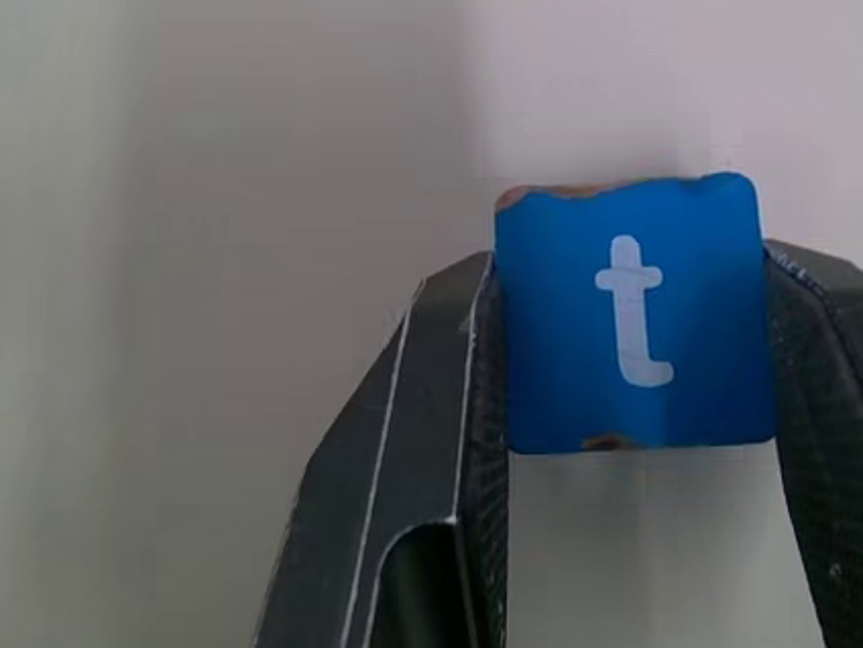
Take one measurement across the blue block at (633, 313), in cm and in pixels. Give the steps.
Physical span ≈ 2.9 cm
Edges: (625, 186), (642, 444)
Span in the image = √((642 − 625)² + (444 − 186)²) = 259 px
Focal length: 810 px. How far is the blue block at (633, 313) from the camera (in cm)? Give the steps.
Depth = focal length × physical span / span in the image = 810 × 2.9 / 259 = 9.1 cm
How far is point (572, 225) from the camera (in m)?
0.094
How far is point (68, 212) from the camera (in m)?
0.108
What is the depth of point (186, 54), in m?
0.114
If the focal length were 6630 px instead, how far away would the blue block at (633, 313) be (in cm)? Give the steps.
Depth = focal length × physical span / span in the image = 6630 × 2.9 / 259 = 74.2 cm
